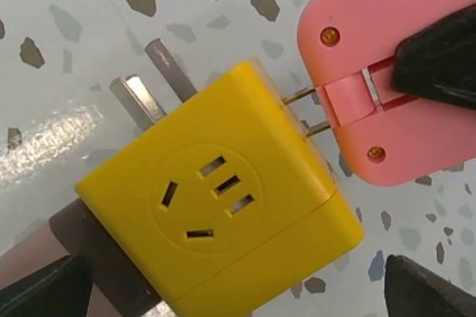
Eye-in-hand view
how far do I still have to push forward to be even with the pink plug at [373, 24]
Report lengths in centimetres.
5.0 cm.

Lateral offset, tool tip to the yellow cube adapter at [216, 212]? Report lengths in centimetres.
0.4 cm left.

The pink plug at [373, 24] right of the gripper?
Yes.

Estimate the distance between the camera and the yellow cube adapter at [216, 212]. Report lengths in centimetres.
13.4 cm.

